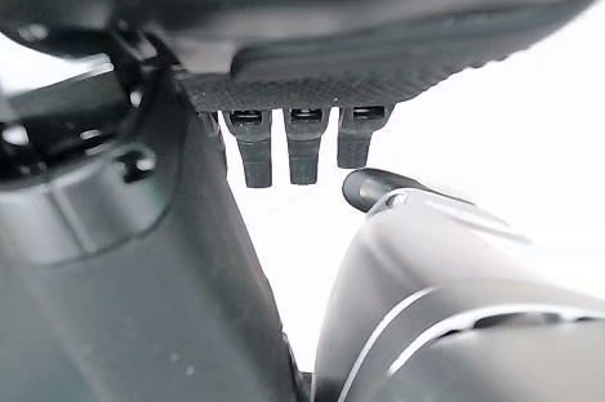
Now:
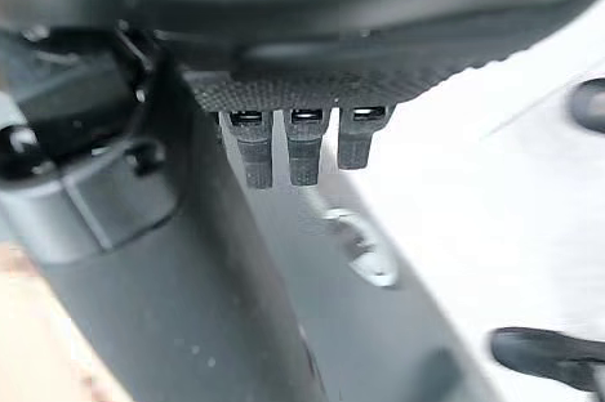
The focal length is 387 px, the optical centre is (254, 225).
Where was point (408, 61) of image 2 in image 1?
on the gripper
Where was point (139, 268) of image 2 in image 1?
moved
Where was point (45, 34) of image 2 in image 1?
on the gripper
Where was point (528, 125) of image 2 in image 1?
[318, 208]
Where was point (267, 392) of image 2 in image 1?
moved
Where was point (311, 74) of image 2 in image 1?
on the gripper
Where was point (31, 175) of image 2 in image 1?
on the gripper
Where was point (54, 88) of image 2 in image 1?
on the gripper
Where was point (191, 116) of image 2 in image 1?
on the gripper
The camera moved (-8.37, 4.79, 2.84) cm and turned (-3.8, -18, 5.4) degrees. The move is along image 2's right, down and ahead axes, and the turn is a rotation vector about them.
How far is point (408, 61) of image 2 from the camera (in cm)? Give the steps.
In image 1: it moves with the camera, so can't triangulate
Depth ≈ 6.2 cm
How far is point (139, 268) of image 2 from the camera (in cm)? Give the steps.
In image 1: it moved, so can't triangulate
Depth ≈ 6.3 cm
